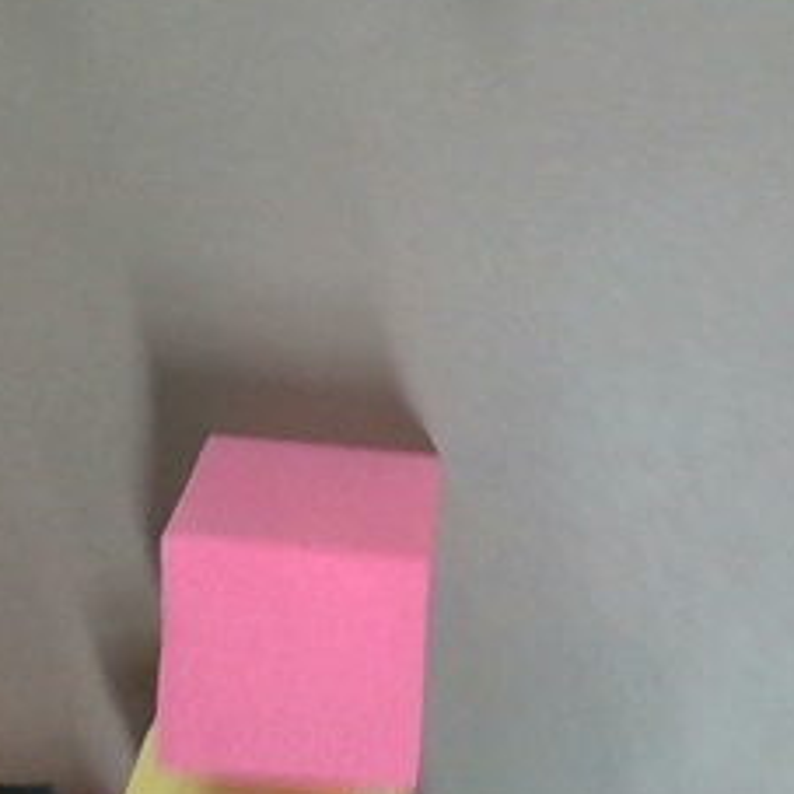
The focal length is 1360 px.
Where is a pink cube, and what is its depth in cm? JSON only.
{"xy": [299, 547], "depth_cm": 28.4}
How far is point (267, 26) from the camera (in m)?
0.309
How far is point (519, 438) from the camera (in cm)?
34.4
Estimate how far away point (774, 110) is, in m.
0.319
